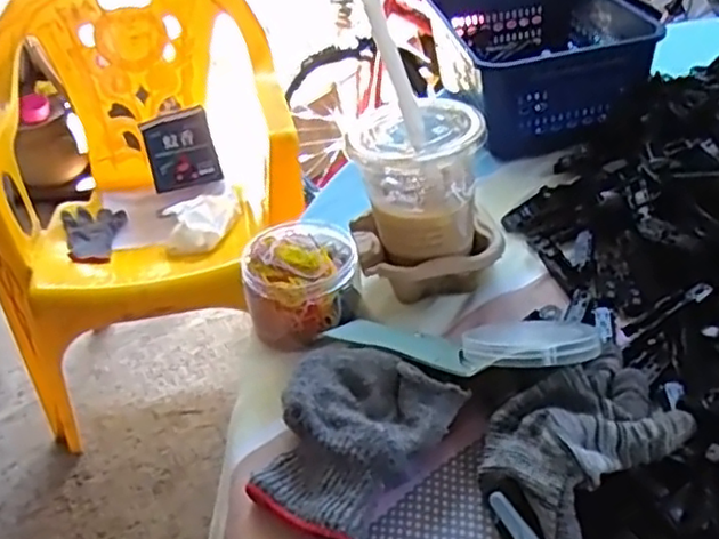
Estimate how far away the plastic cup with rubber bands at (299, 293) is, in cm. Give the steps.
Endpoints: (298, 220), (298, 350)
Real size ≈ 9.3 cm
Apparent size = 350 - 220 = 130 px
Focal length ≈ 750 px
Depth = focal length × real size / apparent size = 750 × 9.3 / 130 = 53.7 cm
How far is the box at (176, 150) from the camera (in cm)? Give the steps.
Endpoints: (171, 113), (190, 186)
Real size ≈ 15.4 cm
Apparent size = √((190 - 171)² + (186 - 113)²) = 75 px
Depth = focal length × real size / apparent size = 750 × 15.4 / 75 = 154.0 cm
